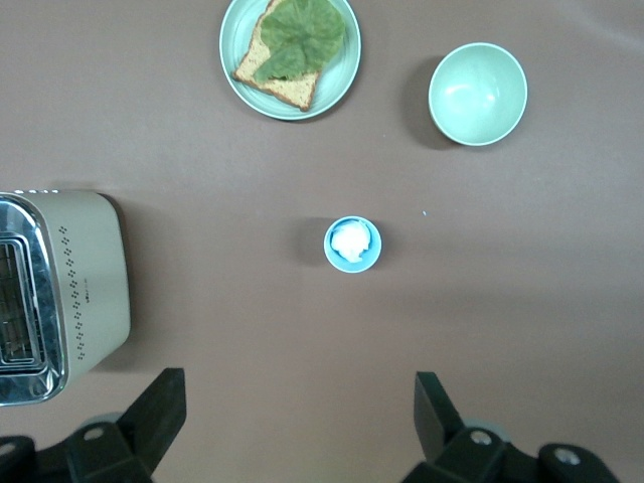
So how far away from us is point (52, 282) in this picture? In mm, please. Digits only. 438
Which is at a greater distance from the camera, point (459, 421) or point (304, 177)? point (304, 177)
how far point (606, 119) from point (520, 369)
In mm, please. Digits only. 415
